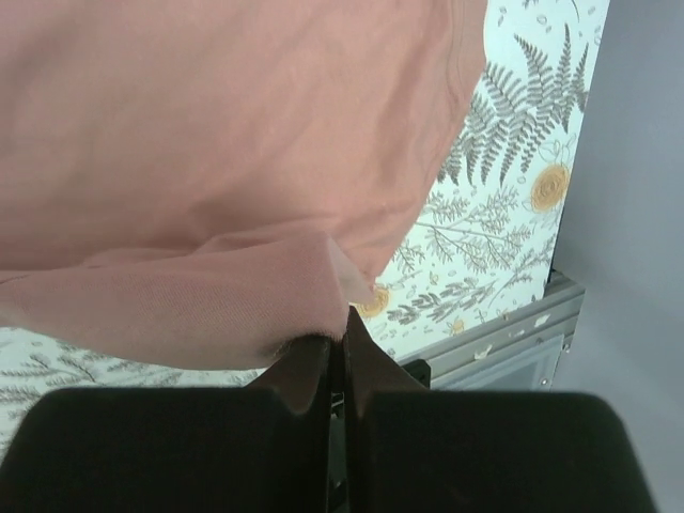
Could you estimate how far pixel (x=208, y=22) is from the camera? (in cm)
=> 19.1 centimeters.
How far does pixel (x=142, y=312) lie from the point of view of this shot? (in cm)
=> 13.6 centimeters.
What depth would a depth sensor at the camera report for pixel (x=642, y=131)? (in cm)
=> 32.3 centimeters.
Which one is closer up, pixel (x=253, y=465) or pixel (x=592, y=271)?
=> Pixel (x=253, y=465).
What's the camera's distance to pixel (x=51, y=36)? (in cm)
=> 17.0 centimeters.
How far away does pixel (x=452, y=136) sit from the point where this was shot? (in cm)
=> 27.6 centimeters.
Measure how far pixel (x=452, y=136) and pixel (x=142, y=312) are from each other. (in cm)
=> 22.0 centimeters.
